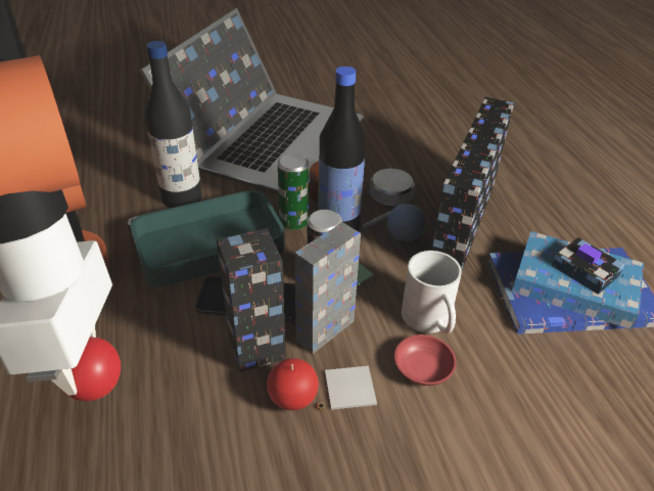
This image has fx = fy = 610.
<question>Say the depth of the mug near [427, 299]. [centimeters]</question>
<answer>88.0 centimeters</answer>
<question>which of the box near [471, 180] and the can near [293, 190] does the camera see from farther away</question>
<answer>The can</answer>
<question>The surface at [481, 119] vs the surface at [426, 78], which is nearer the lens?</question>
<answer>The surface at [481, 119]</answer>
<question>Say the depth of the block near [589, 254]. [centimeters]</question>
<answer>93.1 centimeters</answer>
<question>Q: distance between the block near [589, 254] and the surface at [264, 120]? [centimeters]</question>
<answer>75.2 centimeters</answer>
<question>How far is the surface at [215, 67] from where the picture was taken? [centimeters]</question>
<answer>128.8 centimeters</answer>
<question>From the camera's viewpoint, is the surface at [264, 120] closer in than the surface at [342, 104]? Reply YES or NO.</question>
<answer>NO</answer>
